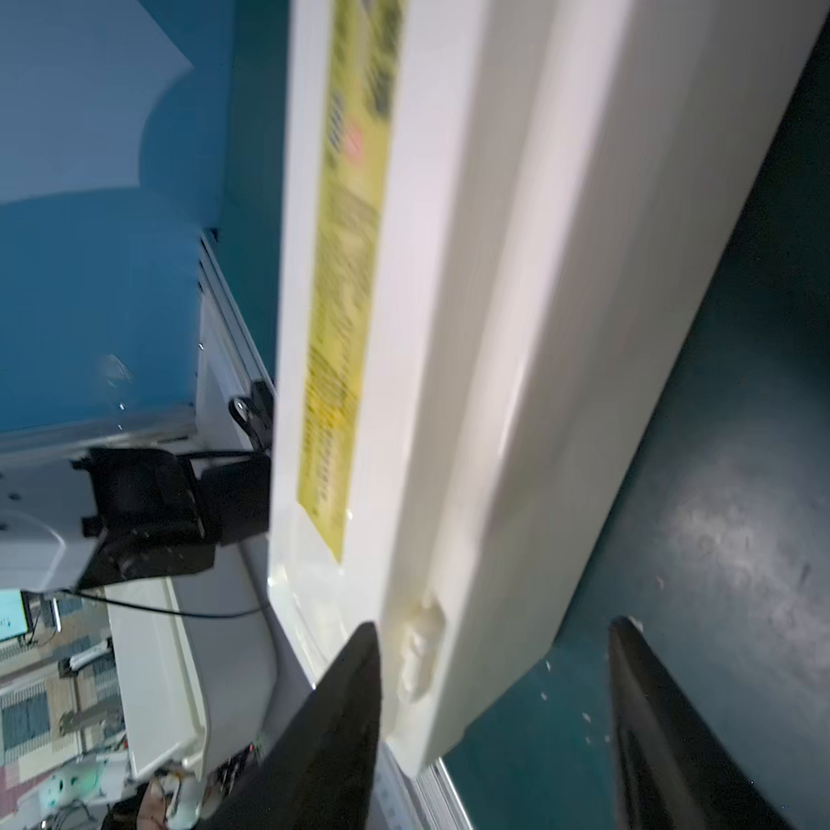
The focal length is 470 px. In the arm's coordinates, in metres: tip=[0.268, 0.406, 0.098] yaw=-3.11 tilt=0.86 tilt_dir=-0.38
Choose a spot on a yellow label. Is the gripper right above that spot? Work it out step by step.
Yellow label: pixel (365, 39)
Where the gripper would land: (672, 535)
Gap right in the picture ~ -0.023 m
Gap up in the picture ~ 0.114 m
Picture right, in the arm's axes = (cos(yaw), sin(yaw)) = (cos(-3.11), sin(-3.11)) = (-1.000, -0.032)
Picture up, in the arm's axes = (-sin(yaw), cos(yaw)) = (0.032, -1.000)
Move = gap right * picture right + gap up * picture up = -0.023 * (-1.000, -0.032) + 0.114 * (0.032, -1.000) = (0.027, -0.113) m
New position = tip + move = (0.268, 0.406) + (0.027, -0.113) = (0.295, 0.293) m
Distance to move = sqrt(0.027**2 + (-0.113)**2) = 0.116 m
Lined up (within 0.02 m)? 0.116 >= 0.02, so no
